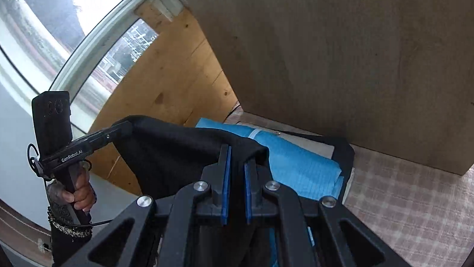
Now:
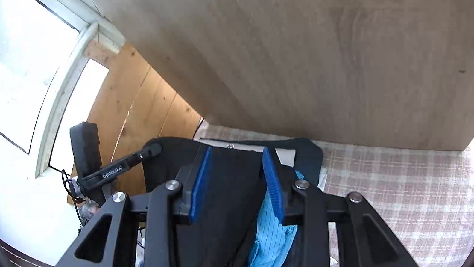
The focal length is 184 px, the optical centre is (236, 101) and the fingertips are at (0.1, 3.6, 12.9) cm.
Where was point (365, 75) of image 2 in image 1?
[408, 92]
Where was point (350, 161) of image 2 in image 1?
[375, 166]
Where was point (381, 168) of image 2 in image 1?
[398, 175]
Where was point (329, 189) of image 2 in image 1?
[352, 187]
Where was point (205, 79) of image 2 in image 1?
[267, 65]
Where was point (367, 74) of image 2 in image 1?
[410, 92]
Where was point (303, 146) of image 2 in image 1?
[339, 146]
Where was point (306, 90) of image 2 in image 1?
[360, 95]
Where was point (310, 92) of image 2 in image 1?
[362, 97]
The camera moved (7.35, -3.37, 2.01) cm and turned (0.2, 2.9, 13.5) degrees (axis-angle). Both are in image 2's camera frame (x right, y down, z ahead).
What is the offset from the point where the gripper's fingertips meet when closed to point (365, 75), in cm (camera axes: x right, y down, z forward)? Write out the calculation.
Same point in image 1: (408, 92)
Lens distortion: too large to triangulate
Estimated depth ≈ 14.3 cm
Right of the camera ≈ 12.3 cm
Down from the camera ≈ -2.5 cm
From the fingertips = (right, down, depth) - fingertips = (12.3, -2.5, 14.3) - (0.1, 3.6, 12.9) = (12.2, -6.1, 1.4) cm
Between the fingers? no
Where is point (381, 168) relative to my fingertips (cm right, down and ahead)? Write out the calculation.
Same point in image 1: (398, 175)
Lens distortion: too large to triangulate
Estimated depth ≈ 18.2 cm
Right of the camera ≈ 20.1 cm
Down from the camera ≈ 9.2 cm
From the fingertips = (right, down, depth) - fingertips = (20.1, 9.2, 18.2) - (0.1, 3.6, 12.9) = (20.0, 5.6, 5.3) cm
Between the fingers? no
